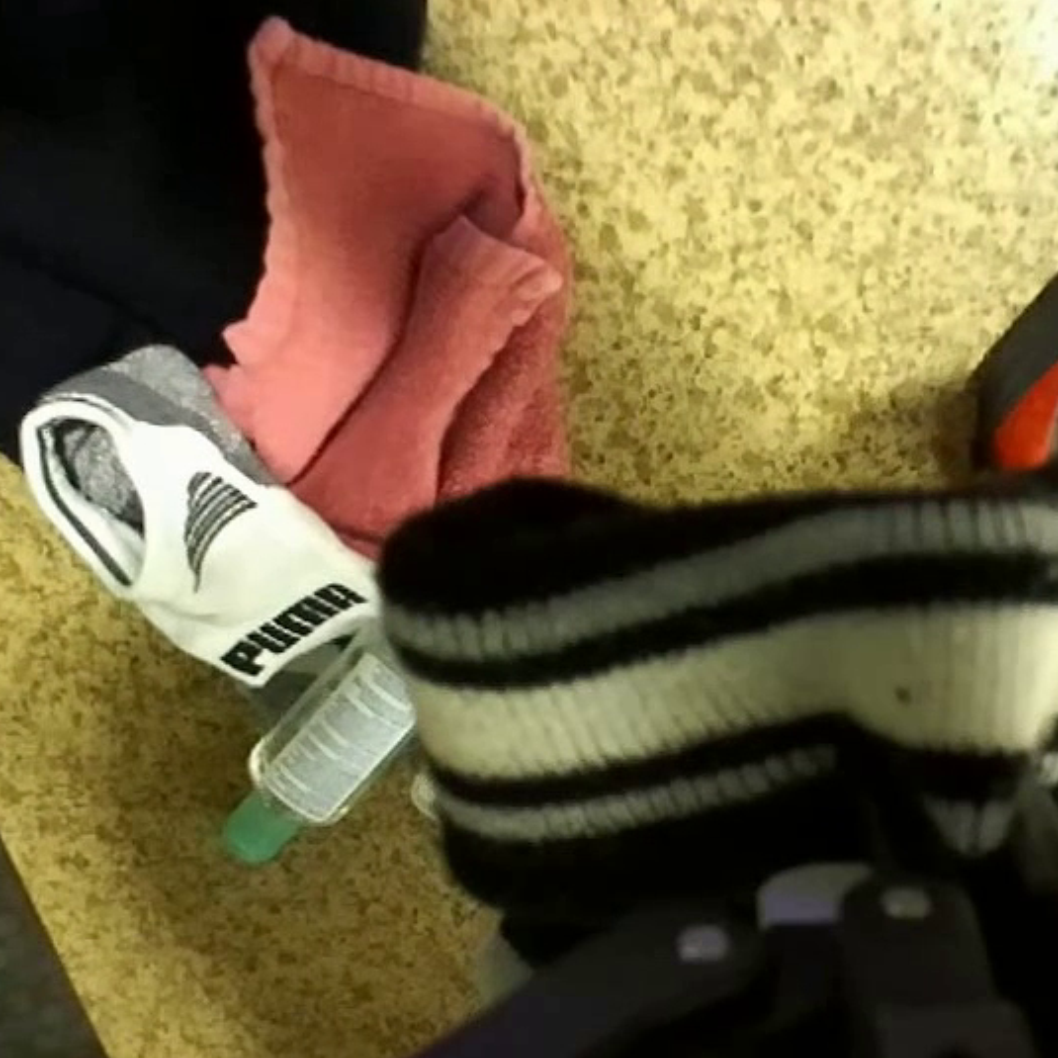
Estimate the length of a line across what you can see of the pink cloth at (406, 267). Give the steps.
Physical size ≈ 14.9 cm
Edges: (368, 552), (432, 80)
Size in the image = √((432 - 368)² + (552 - 80)²) = 476 px
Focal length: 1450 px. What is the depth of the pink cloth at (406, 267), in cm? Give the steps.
Depth = focal length · physical size / size in the image = 1450 · 14.9 / 476 = 45.4 cm
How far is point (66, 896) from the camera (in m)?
0.596
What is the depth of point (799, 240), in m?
0.471
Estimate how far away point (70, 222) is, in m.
0.424
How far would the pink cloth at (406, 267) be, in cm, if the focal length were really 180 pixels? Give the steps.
Depth = focal length · physical size / size in the image = 180 · 14.9 / 476 = 5.6 cm
